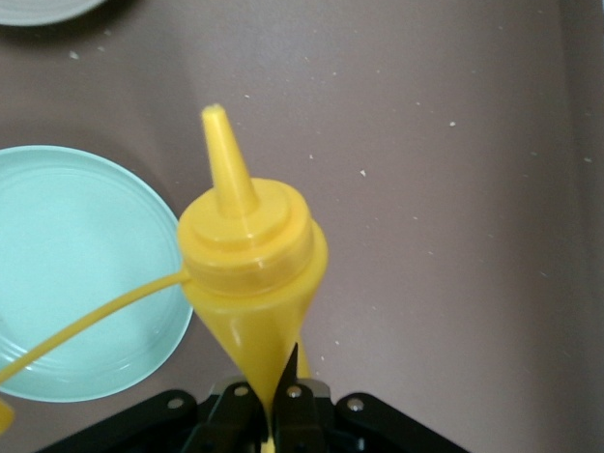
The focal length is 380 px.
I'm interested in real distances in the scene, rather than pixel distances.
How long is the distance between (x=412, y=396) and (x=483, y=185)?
216 mm

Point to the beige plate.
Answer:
(31,5)

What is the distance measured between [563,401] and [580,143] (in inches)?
10.79

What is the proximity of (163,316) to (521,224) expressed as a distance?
33.2 centimetres

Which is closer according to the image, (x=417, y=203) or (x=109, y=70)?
(x=109, y=70)

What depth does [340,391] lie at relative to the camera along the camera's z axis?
1.168 feet

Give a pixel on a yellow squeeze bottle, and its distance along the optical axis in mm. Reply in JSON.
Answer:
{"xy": [248, 275], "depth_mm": 129}

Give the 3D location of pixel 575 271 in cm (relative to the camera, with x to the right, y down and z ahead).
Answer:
(27.3, 4.5, 36.8)

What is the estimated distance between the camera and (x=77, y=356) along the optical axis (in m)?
0.308

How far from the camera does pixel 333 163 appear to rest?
0.312 m

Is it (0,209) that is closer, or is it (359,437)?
(359,437)

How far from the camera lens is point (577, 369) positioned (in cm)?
39.2

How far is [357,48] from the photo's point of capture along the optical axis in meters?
0.296

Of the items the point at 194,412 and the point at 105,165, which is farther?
the point at 105,165

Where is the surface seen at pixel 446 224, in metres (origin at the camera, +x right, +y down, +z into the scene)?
(0.131, -0.002, 0.337)

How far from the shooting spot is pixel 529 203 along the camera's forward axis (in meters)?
0.345

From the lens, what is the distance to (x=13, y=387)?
0.948ft

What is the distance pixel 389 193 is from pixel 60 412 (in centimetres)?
34.4

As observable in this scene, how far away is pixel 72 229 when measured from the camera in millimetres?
288
